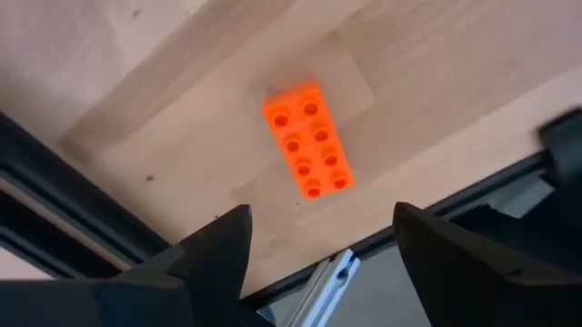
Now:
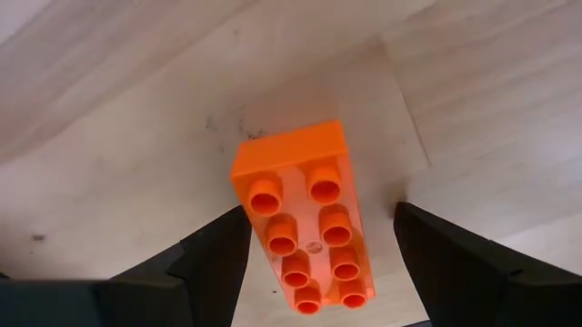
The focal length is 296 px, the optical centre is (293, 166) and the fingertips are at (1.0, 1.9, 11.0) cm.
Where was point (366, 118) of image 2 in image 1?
[332, 74]
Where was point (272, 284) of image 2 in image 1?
[295, 196]
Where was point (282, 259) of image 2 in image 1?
[297, 158]
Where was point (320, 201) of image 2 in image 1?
[309, 115]
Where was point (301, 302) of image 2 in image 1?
[309, 188]
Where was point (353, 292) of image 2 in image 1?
[338, 176]
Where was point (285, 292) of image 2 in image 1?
[301, 182]
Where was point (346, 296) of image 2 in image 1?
[335, 180]
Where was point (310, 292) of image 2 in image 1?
[315, 180]
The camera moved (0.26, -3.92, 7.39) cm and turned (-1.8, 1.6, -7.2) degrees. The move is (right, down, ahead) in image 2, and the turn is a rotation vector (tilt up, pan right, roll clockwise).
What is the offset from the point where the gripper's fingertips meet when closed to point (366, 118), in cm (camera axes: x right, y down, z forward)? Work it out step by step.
Match in image 1: (332, 74)
Lens distortion: small
Without the rotation = (332, 74) rotated by (1.8, -1.6, 7.2) degrees = (336, 69)
Disparity in y = 69 − 118 = -49 px
Pixels from centre = 69 − 166 = -97 px
Depth = (focal length × move down − pixels from centre × move ahead) / disparity = (296 × (-3.92) − (-97) × 7.39) / (-49) = (-1160.32 − (-716.83)) / (-49) = -443.49 / (-49) = 9.1 cm
Right of the camera = (x − centre x) × depth / focal length = (366 − 293) × 9.1 / 296 = 2.2 cm
Down from the camera = (y − centre y) × depth / focal length = (118 − 166) × 9.1 / 296 = -1.5 cm
From the fingertips = (right, down, depth) − fingertips = (2.2, -1.5, 9.1) − (1.0, 1.9, 11.0) = (1.2, -3.4, -1.9) cm
Between the fingers? no
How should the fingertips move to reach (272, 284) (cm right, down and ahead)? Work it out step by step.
Match in image 1: (295, 196)
Lens distortion: small
Without the rotation = (295, 196) rotated by (1.8, -1.6, 7.2) degrees = (284, 186)
Disparity in y = 186 − 284 = -98 px
Pixels from centre = 186 − 166 = 20 px
Depth = (focal length × move down − pixels from centre × move ahead) / disparity = (296 × (-3.92) − 20 × 7.39) / (-98) = (-1160.32 − 147.8) / (-98) = -1308.12 / (-98) = 13.3 cm
Right of the camera = (x − centre x) × depth / focal length = (272 − 293) × 13.3 / 296 = -0.9 cm
Down from the camera = (y − centre y) × depth / focal length = (284 − 166) × 13.3 / 296 = 5.3 cm
From the fingertips = (right, down, depth) − fingertips = (-0.9, 5.3, 13.3) − (1.0, 1.9, 11.0) = (-1.9, 3.4, 2.3) cm
Between the fingers? no
